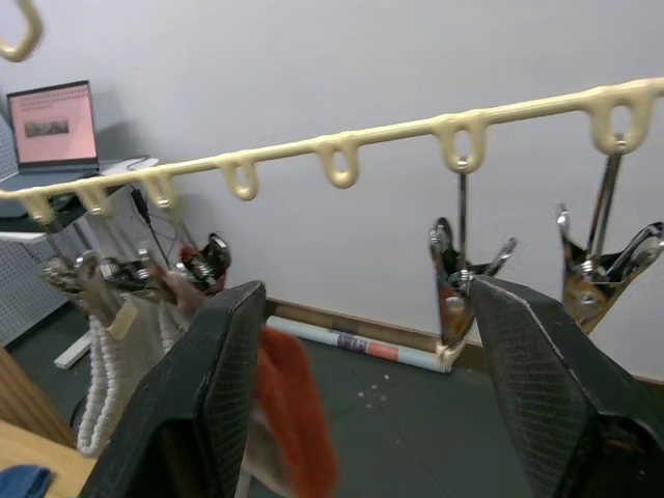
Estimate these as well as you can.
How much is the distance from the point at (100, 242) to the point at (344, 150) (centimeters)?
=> Roughly 112.2 cm in a straight line.
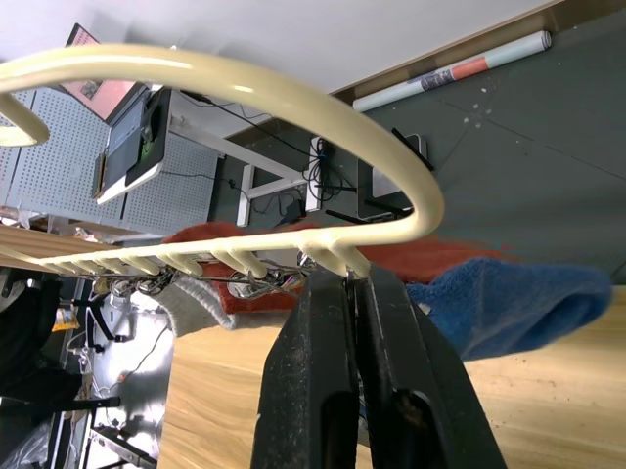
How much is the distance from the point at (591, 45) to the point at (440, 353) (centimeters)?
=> Roughly 112.7 cm in a straight line.
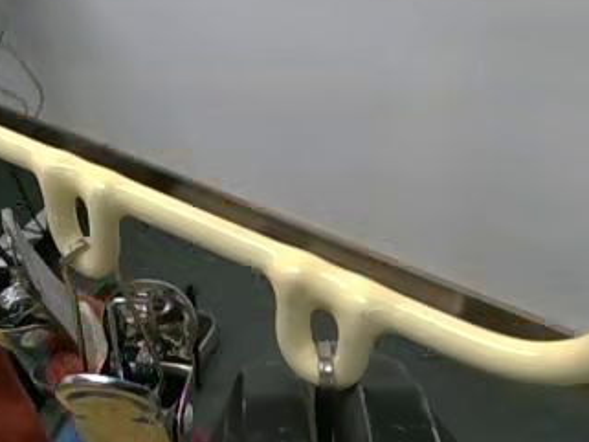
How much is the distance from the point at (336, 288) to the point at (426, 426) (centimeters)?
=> Roughly 1.8 cm in a straight line.
